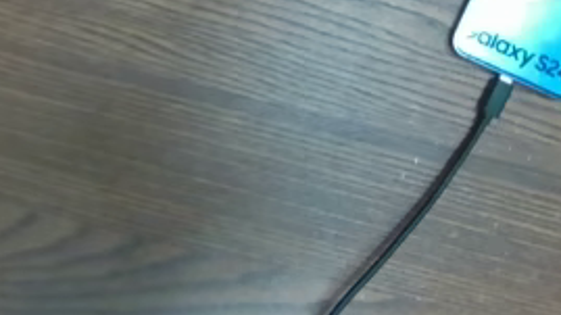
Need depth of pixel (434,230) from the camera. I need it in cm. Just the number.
39.3
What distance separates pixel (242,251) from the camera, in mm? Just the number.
384
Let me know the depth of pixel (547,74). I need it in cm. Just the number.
38.0
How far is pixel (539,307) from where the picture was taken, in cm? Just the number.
40.3
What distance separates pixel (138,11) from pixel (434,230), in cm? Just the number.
20.6
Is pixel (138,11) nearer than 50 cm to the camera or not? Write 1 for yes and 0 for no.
1
